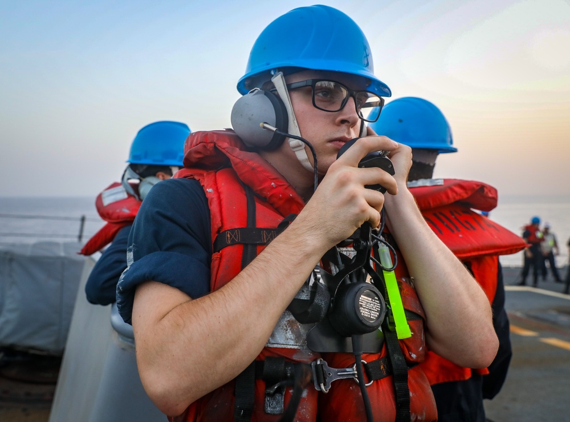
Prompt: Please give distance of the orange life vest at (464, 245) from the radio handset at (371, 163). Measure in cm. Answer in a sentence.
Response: Taking depth into account, the orange life vest at (464, 245) and the radio handset at (371, 163) are 39.3 cm apart.

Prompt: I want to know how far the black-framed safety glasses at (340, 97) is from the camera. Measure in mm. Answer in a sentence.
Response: The estimated depth of the black-framed safety glasses at (340, 97) from the camera is 1061 mm.

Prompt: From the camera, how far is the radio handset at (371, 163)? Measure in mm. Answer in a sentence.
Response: In camera coordinates, the radio handset at (371, 163) has a depth of 901 mm.

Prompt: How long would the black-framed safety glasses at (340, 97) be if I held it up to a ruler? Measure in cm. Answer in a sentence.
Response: The estimate for the length of the black-framed safety glasses at (340, 97) is 16.7 cm.

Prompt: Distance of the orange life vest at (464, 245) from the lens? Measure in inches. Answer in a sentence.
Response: From the lens, the orange life vest at (464, 245) is about 47.0 in away.

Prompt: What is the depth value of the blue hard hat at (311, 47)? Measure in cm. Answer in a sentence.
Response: From where the picture was taken, the blue hard hat at (311, 47) is about 107.1 cm away.

